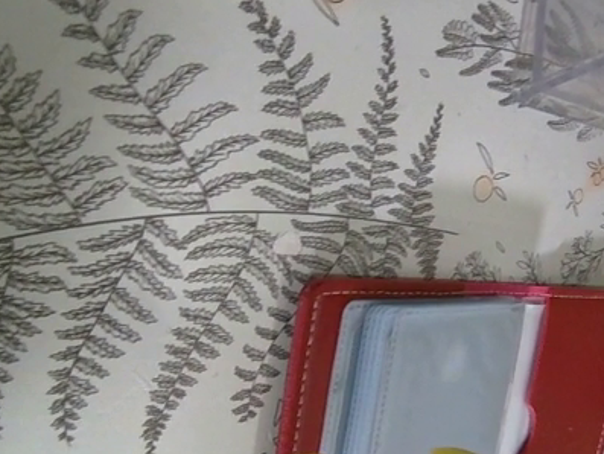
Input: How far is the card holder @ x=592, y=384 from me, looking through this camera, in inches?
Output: It's 8.3 inches away.
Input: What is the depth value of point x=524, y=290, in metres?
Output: 0.186 metres or so.
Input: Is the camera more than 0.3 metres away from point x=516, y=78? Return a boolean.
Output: false
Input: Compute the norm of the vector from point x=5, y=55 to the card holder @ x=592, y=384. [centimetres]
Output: Around 21.1 centimetres, point to point.
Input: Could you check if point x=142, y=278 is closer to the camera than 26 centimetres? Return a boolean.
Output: true
